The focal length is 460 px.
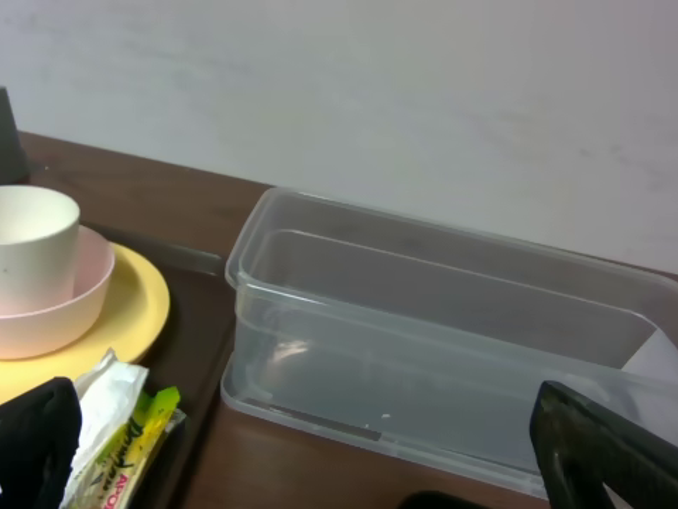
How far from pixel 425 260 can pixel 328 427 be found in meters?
0.15

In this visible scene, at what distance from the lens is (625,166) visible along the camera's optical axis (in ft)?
1.91

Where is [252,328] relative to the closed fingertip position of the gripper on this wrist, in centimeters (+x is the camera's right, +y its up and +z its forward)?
(-4.1, -0.8, 16.2)

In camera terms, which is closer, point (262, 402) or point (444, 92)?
point (262, 402)

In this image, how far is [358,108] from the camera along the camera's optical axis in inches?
22.15

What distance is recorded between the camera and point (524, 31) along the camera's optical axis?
516 mm

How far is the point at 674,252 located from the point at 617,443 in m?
0.69

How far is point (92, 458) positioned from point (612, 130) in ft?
2.01

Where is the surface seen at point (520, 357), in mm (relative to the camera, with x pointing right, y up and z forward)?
(94, -54, 249)

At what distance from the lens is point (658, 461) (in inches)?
2.66

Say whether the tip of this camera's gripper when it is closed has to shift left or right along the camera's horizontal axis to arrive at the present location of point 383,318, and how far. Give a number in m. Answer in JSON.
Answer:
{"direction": "right", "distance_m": 0.031}

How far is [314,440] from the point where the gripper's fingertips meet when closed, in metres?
0.20

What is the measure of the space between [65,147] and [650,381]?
65.2 centimetres

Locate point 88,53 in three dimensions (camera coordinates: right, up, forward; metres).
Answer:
(-0.313, 0.252, 0.543)

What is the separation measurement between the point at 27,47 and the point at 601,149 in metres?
0.72

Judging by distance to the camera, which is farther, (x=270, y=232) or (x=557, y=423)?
(x=270, y=232)

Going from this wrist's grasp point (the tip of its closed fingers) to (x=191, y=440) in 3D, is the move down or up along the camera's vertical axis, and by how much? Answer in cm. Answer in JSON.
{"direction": "down", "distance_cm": 7.1}

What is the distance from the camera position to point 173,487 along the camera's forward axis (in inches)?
8.87

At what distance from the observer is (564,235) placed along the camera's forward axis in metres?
0.63

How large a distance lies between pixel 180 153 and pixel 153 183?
7.7 cm

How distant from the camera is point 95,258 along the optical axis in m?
0.31

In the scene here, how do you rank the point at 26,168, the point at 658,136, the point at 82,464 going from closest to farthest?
the point at 82,464
the point at 26,168
the point at 658,136

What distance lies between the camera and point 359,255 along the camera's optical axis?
0.36 m

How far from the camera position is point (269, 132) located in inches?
22.90

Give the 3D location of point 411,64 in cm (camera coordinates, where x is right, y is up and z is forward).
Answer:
(8.3, 22.0, 53.6)

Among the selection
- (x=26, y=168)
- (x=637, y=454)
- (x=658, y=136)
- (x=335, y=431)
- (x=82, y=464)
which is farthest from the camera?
(x=658, y=136)
